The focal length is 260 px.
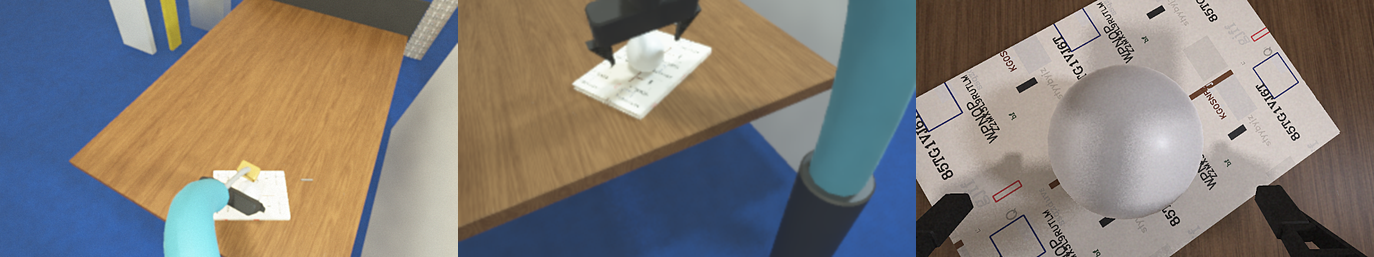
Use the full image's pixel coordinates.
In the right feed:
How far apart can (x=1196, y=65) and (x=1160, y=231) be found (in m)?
0.099

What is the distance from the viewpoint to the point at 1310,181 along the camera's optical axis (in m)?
0.167

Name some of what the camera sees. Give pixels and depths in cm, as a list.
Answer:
- ball (1125, 141): 8.4 cm
- book (1023, 88): 15.0 cm

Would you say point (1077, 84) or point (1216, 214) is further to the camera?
point (1216, 214)

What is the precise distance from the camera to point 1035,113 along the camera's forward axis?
0.149 m

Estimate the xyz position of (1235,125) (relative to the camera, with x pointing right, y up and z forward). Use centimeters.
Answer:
(5.4, 0.2, 15.7)

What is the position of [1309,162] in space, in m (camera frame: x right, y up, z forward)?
(0.106, -0.022, 0.169)

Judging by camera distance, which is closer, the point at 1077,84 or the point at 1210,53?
the point at 1077,84

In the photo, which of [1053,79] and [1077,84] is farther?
[1053,79]

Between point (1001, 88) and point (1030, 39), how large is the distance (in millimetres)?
33

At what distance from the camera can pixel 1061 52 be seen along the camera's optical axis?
154mm

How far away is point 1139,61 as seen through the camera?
0.517ft

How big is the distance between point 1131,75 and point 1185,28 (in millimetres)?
86

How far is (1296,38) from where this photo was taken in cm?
18.0

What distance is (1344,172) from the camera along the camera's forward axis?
17.0 cm

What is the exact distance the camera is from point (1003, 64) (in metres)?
0.151

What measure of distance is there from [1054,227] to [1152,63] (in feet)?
0.356

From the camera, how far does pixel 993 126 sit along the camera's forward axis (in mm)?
146
